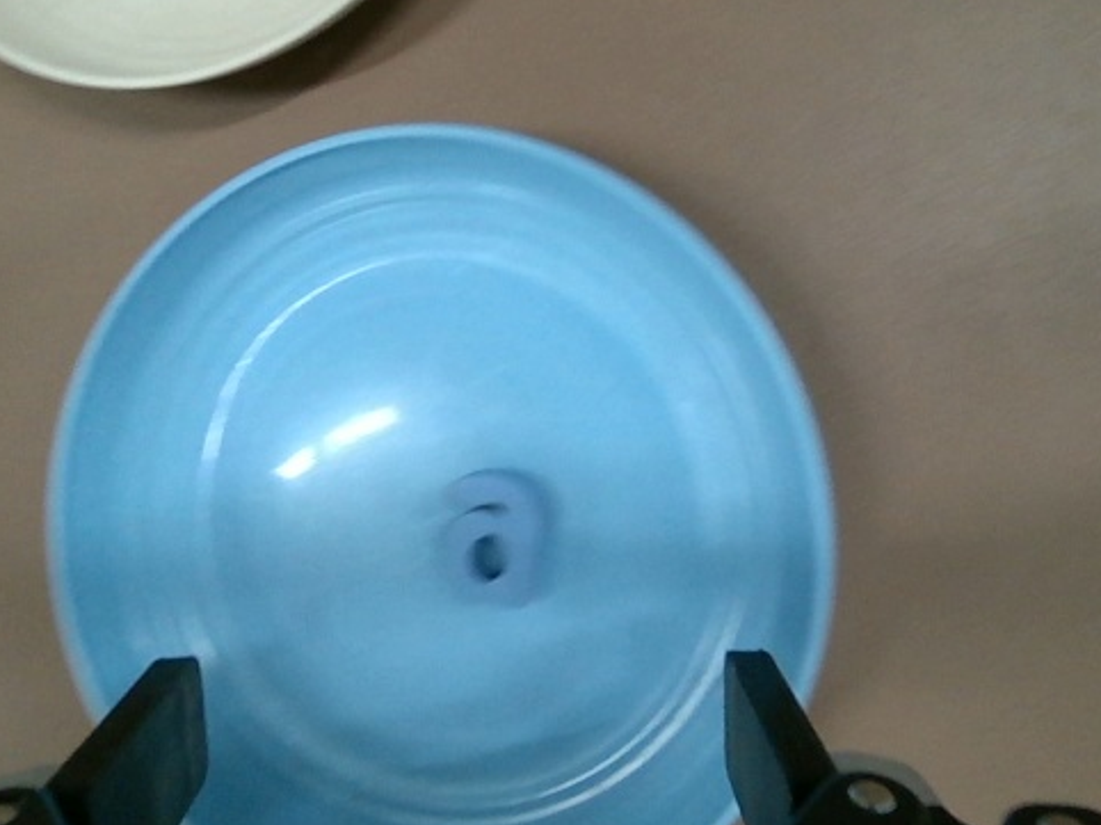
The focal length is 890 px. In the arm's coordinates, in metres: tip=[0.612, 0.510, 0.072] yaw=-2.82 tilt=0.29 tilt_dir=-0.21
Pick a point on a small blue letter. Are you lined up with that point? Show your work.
Small blue letter: at (494, 545)
Where the gripper would land: (548, 581)
Gap right in the picture ≈ -0.014 m
Gap up in the picture ≈ 0.008 m
Picture right, in the arm's axes = (cos(yaw), sin(yaw)) = (cos(-2.82), sin(-2.82)) = (-0.949, -0.316)
Picture up, in the arm's axes = (-sin(yaw), cos(yaw)) = (0.316, -0.949)
Move = gap right × picture right + gap up × picture up = -0.014 × (-0.949, -0.316) + 0.008 × (0.316, -0.949) = (0.016, -0.003) m
Goal = tip + move = (0.612, 0.510) + (0.016, -0.003) = (0.628, 0.507) m
Distance to move = √(0.016² + (-0.003)²) = 0.016 m
Lined up (within 0.02 m)? 0.016 < 0.02, so yes
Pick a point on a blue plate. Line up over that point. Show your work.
Blue plate: at (247, 366)
Where the gripper would land: (548, 581)
Gap right in the picture ≈ -0.083 m
Gap up in the picture ≈ 0.056 m
Picture right, in the arm's axes = (cos(yaw), sin(yaw)) = (cos(-2.82), sin(-2.82)) = (-0.949, -0.316)
Picture up, in the arm's axes = (-sin(yaw), cos(yaw)) = (0.316, -0.949)
Move = gap right × picture right + gap up × picture up = -0.083 × (-0.949, -0.316) + 0.056 × (0.316, -0.949) = (0.096, -0.027) m
Goal = tip + move = (0.612, 0.510) + (0.096, -0.027) = (0.708, 0.483) m
Distance to move = √(0.096² + (-0.027)²) = 0.100 m
Lined up already (within 0.02 m)? 0.100 ≥ 0.02, so no
